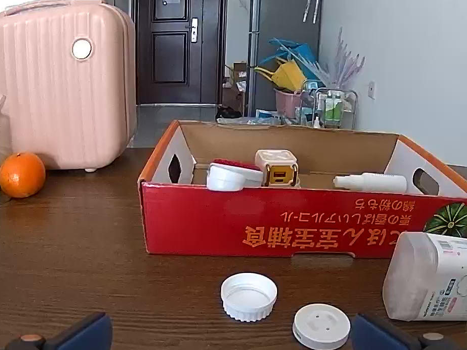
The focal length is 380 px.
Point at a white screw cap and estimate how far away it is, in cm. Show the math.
Pixel: (249, 296)
Edge pixels: (220, 297), (277, 297)
Span in pixels = 277 - 220 = 57 px
Actual span ~ 4.0 cm
Depth = focal length * actual span / span in pixels = 380 * 4.0 / 57 = 26.7 cm
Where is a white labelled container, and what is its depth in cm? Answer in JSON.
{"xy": [442, 285], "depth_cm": 23.5}
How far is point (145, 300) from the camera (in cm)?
27.9
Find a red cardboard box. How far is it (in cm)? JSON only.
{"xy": [306, 224], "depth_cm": 31.7}
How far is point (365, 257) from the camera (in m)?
0.338
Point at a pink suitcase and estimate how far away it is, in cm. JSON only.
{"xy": [44, 83], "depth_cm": 42.4}
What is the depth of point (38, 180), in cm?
42.7
